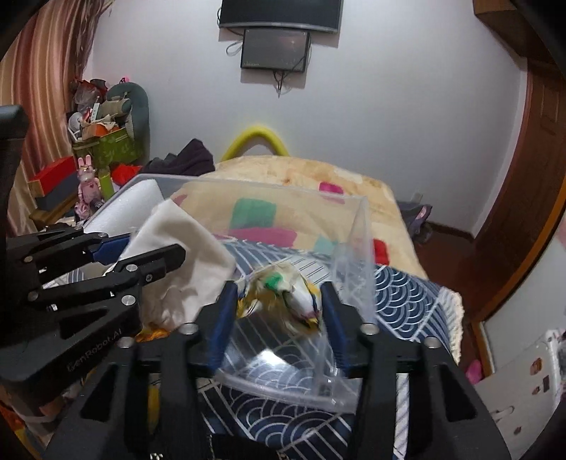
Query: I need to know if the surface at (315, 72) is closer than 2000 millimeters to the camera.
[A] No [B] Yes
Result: B
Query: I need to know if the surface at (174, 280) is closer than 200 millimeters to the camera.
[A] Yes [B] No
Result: A
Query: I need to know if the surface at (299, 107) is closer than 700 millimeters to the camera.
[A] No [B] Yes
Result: A
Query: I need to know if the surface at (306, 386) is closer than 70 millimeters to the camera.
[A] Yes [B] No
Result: B
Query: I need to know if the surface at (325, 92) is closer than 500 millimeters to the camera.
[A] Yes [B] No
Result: B
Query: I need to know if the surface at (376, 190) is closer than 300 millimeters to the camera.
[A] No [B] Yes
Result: A
